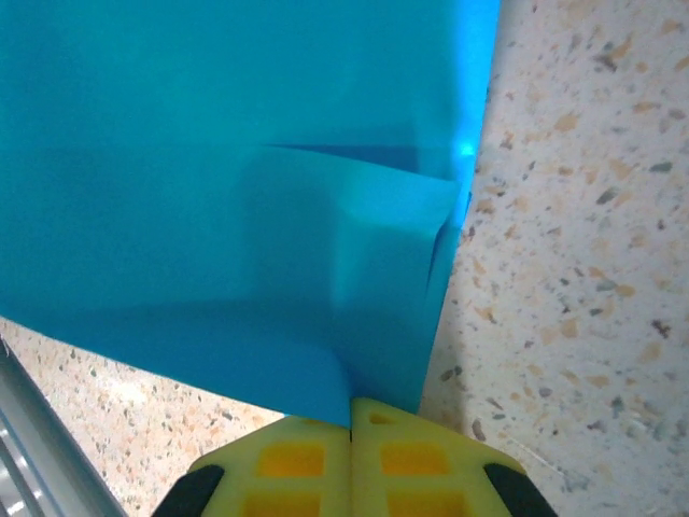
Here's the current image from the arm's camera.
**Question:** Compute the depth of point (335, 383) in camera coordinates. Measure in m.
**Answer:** About 0.093 metres.

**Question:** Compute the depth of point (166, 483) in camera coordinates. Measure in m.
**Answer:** About 0.136 metres.

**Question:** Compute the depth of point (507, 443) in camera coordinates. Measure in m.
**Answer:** About 0.078 metres.

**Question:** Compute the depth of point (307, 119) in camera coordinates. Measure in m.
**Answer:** About 0.097 metres.

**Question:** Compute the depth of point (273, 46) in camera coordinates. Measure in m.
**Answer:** About 0.098 metres.

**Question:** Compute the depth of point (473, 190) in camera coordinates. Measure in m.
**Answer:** About 0.080 metres.

